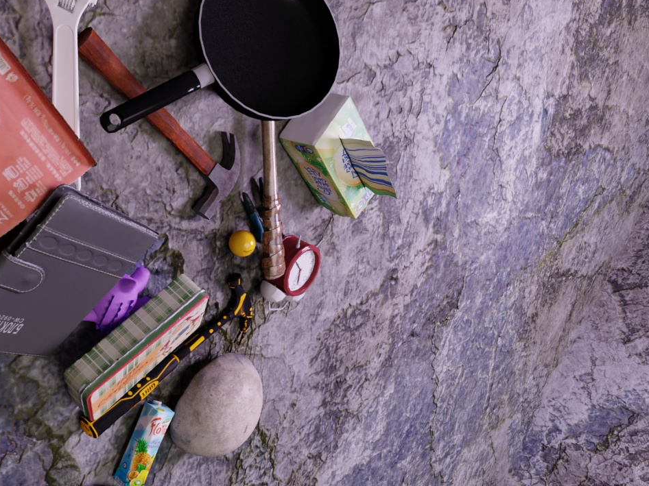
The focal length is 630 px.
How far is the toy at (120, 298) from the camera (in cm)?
79.3
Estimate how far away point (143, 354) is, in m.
0.797
